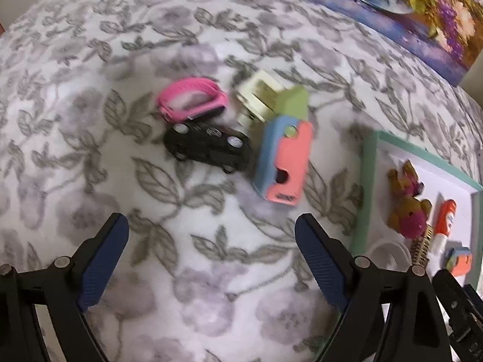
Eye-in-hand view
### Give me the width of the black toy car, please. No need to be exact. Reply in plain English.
Best guess: 3 cm.

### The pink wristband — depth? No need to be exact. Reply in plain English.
Maybe 20 cm.

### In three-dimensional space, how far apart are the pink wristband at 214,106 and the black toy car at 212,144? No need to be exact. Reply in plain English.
It's about 4 cm.

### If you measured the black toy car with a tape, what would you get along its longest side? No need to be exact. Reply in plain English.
7 cm end to end.

